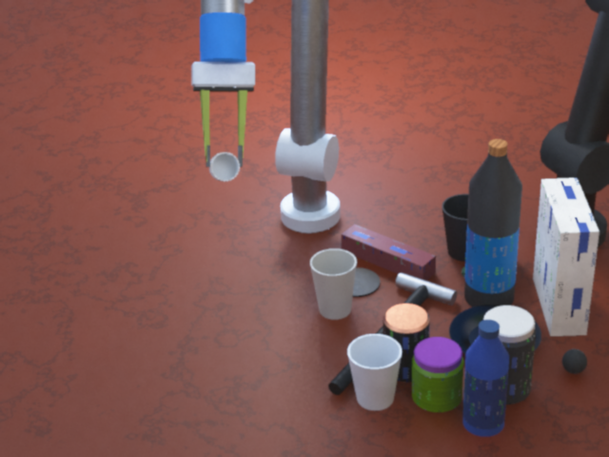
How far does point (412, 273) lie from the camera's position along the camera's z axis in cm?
195.7

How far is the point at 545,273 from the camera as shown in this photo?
6.010 ft

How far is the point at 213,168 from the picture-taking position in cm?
171.9

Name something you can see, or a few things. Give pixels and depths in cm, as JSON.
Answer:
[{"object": "bottle", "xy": [493, 229], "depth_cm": 178.3}, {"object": "cup", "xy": [375, 380], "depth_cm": 163.6}]

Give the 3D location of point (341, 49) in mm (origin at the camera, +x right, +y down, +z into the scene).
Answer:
(97, -472, 2836)

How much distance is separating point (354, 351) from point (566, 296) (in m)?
0.373

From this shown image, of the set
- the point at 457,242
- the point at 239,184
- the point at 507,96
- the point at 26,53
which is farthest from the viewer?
the point at 26,53

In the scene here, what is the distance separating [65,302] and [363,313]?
54.7 cm

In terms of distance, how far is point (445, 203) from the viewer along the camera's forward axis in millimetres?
1998

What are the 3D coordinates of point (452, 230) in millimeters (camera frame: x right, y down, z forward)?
(272, 4, 1971)

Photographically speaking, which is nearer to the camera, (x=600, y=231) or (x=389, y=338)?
(x=389, y=338)

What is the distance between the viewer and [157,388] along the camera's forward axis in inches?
68.88

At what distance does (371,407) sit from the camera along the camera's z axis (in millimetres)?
1678

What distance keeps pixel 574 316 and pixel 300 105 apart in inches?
24.87

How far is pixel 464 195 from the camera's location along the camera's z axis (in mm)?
2012

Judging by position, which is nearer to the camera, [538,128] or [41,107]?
[538,128]

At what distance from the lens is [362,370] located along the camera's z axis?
64.19 inches

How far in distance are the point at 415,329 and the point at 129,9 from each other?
5.938 feet
